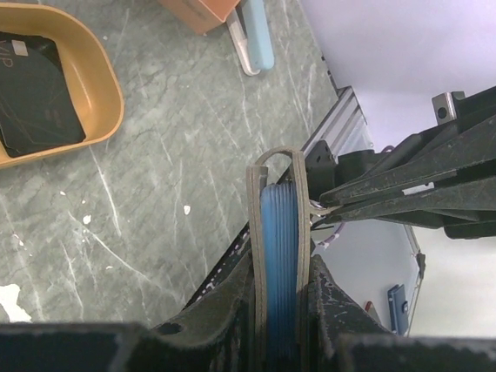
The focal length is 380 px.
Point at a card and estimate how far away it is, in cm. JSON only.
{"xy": [19, 57], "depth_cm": 28.3}
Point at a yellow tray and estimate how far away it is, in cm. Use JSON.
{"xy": [27, 19], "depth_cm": 27.6}
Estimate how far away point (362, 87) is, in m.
0.769
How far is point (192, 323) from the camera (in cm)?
7.5
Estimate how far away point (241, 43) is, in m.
0.491
